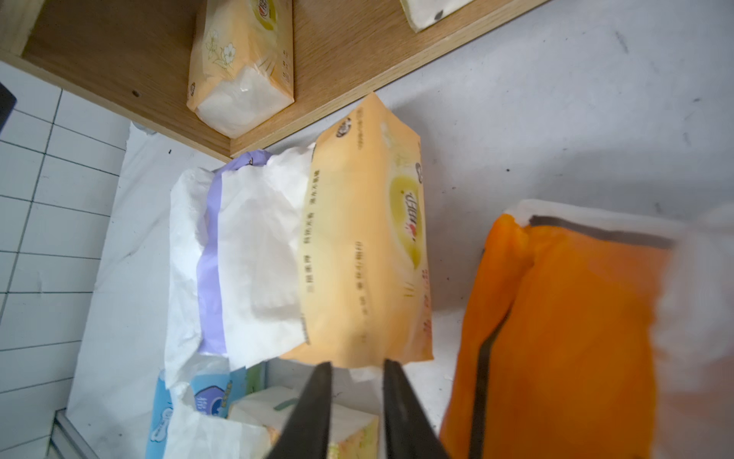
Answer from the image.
For the spot at pixel <607, 24> and the spot at pixel <82, 153>, whose distance to the camera is larger? -> The spot at pixel <82, 153>.
Is the spot at pixel <578, 109> in front of the spot at pixel <418, 94>, as seen from the camera? Yes or no? -> Yes.
Which object lies further away from the lens, the spot at pixel <240, 61> or the spot at pixel <96, 144>? -> The spot at pixel <96, 144>.
Calculate the distance from the spot at pixel <418, 94> to the spot at pixel <240, 61>. I need it in mm. A rough figure will do. -> 140 millimetres.
What depth would a depth sensor at the camera report for the spot at pixel <348, 374>, in mm? A rough figure will do. -> 180 millimetres.
